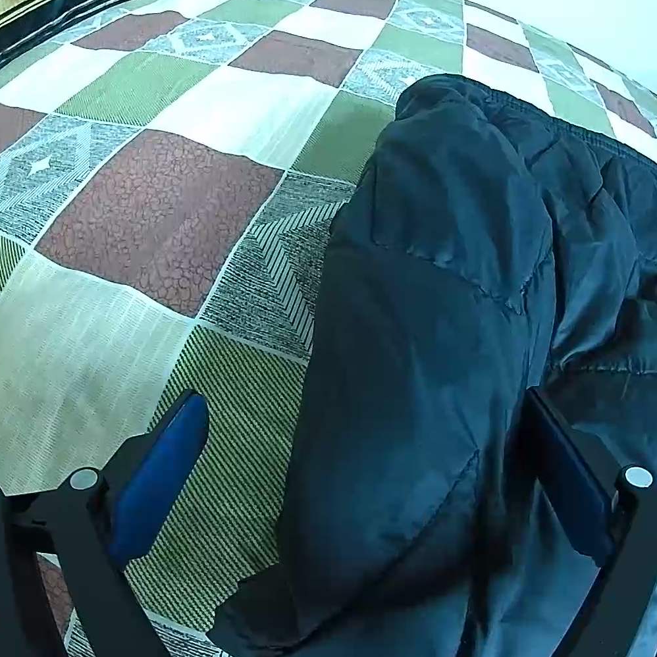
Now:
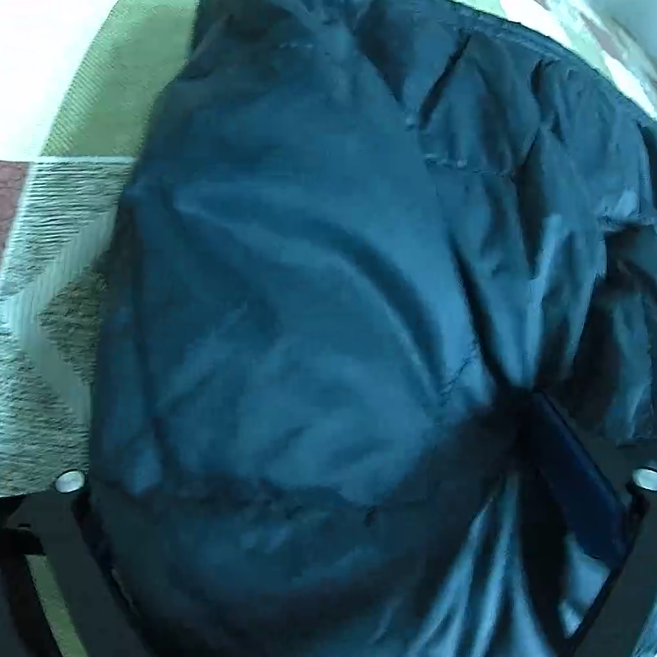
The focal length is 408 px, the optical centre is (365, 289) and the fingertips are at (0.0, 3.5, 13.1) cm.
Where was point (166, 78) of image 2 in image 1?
[373, 152]
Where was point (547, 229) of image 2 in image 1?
[598, 248]
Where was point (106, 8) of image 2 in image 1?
[328, 99]
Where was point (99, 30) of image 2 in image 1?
[325, 112]
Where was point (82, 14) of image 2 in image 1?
[311, 99]
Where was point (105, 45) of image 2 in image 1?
[330, 121]
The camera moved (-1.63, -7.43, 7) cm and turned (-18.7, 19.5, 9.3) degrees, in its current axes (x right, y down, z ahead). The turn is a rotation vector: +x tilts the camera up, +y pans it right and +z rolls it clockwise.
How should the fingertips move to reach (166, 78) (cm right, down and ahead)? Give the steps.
Match in image 1: (373, 152)
Lens distortion: too large to triangulate
Depth by eye ≈ 12.4 cm
Right of the camera ≈ -7.4 cm
Down from the camera ≈ -7.9 cm
Offset = (right, down, depth) − fingertips = (-7.4, -7.9, 12.4) − (0.0, 3.5, 13.1) = (-7.4, -11.4, -0.7) cm
Would closing now pinch that exact spot? no
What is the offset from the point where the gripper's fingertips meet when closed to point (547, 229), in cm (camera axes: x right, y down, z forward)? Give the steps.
Match in image 1: (598, 248)
Lens distortion: large, but it mostly cancels out here
Without the rotation = (598, 248) rotated by (18.7, -19.5, -9.3) degrees = (432, 91)
Parallax in y = 91 − 229 = -138 px
Pixels from centre = 91 − 289 = -198 px
Depth = (focal length × move down − pixels from centre × move ahead) ÷ parallax = (408 × (-7.43) − (-198) × 7) ÷ (-138) = (-3031.44 − (-1386)) ÷ (-138) = -1645.44 ÷ (-138) = 11.9 cm
Right of the camera ≈ 5.8 cm
Down from the camera ≈ -1.9 cm
Offset = (right, down, depth) − fingertips = (5.8, -1.9, 11.9) − (0.0, 3.5, 13.1) = (5.8, -5.4, -1.2) cm
Would closing now pinch that exact spot? no
